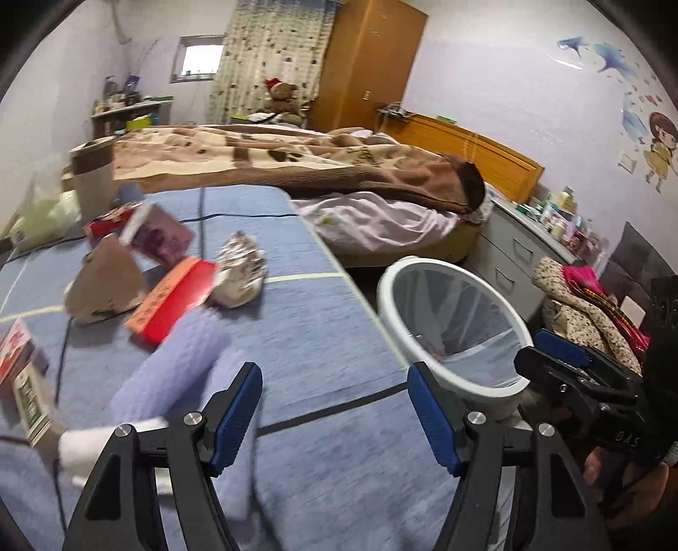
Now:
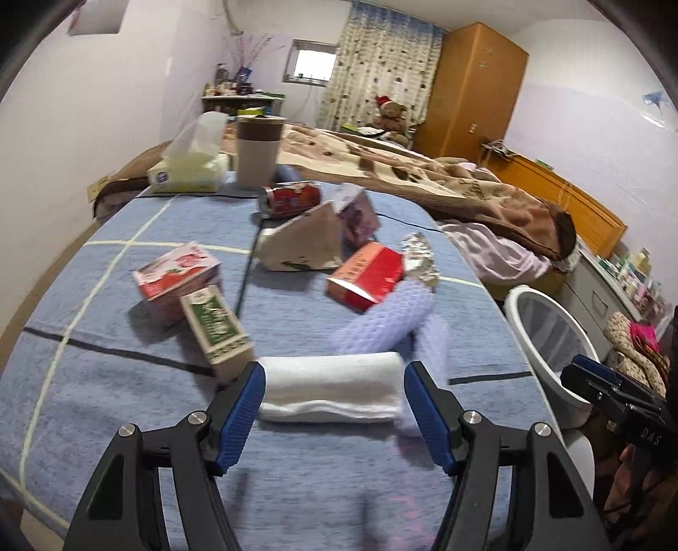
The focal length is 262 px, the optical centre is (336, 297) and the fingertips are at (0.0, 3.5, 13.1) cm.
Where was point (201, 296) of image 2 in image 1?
[22, 378]
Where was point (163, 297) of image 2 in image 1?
[4, 384]
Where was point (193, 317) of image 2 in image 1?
[19, 401]
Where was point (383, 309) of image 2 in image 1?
[155, 360]
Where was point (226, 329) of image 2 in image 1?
[35, 411]
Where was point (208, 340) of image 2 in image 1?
[27, 422]
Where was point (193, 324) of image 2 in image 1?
[19, 408]
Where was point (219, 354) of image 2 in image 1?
[34, 436]
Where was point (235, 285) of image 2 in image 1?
[58, 349]
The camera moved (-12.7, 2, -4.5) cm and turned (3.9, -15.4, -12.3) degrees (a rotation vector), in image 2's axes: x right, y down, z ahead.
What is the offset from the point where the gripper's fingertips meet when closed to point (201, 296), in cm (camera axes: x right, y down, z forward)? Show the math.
Match in image 1: (22, 378)
Lens distortion: too large to triangulate
Estimated depth ≈ 18.3 cm
Right of the camera ≈ -10.5 cm
Down from the camera ≈ 0.0 cm
From the fingertips = (right, down, depth) − fingertips = (-10.5, 0.0, 18.3) − (0.0, 3.5, 13.1) = (-10.5, -3.5, 5.2) cm
Between the fingers? no
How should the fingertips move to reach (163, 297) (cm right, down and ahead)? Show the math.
Match in image 1: (4, 384)
Lens distortion: too large to triangulate
Estimated depth ≈ 17.1 cm
Right of the camera ≈ -13.4 cm
Down from the camera ≈ 0.0 cm
From the fingertips = (right, down, depth) − fingertips = (-13.4, 0.0, 17.1) − (0.0, 3.5, 13.1) = (-13.4, -3.5, 4.0) cm
Between the fingers? no
